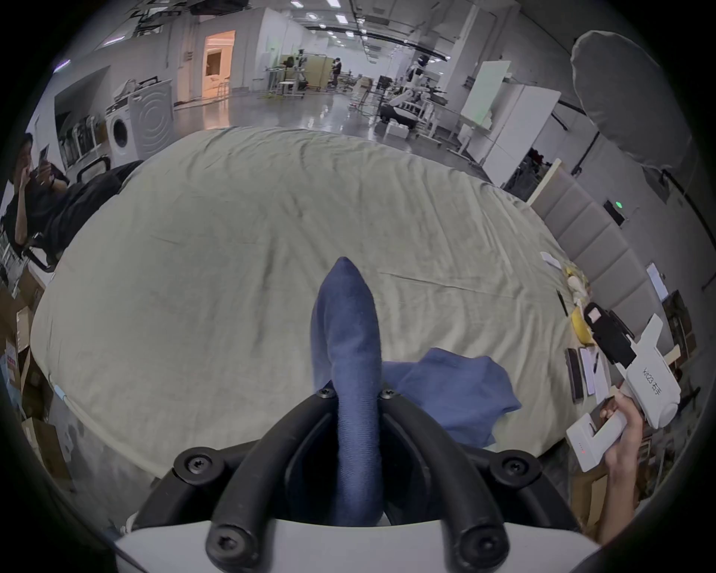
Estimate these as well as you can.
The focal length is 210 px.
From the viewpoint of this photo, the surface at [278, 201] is 0.418 metres away.
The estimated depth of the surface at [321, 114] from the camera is 2.932 metres.
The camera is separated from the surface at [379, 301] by 0.334 metres.
